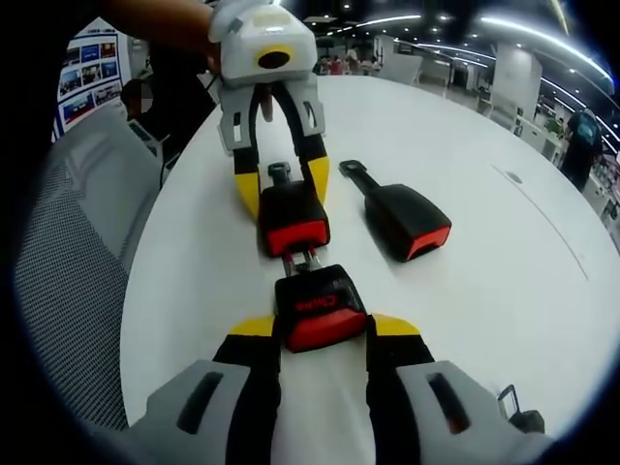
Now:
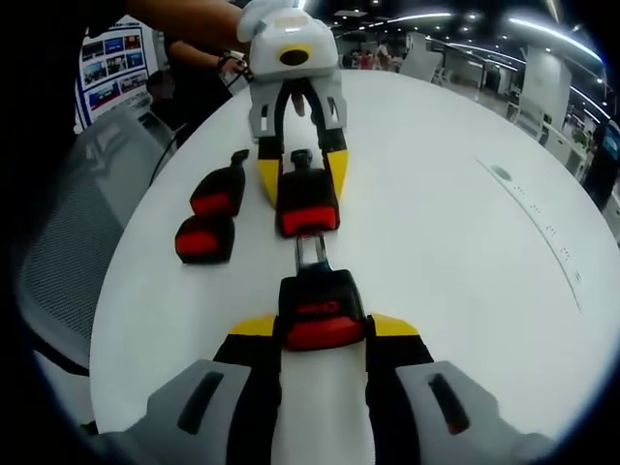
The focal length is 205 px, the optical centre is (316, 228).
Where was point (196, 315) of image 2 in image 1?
[332, 386]
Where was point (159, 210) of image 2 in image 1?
[178, 243]
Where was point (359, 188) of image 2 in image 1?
hidden
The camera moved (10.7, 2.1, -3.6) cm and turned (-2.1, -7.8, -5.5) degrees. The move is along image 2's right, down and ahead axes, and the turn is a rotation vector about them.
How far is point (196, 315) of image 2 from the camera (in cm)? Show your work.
Match in image 1: (332, 386)
Lens distortion: too large to triangulate
Depth ~ 13.0 cm
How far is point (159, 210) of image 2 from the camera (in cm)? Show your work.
Match in image 1: (178, 243)
Lens distortion: too large to triangulate
Depth ~ 22.7 cm
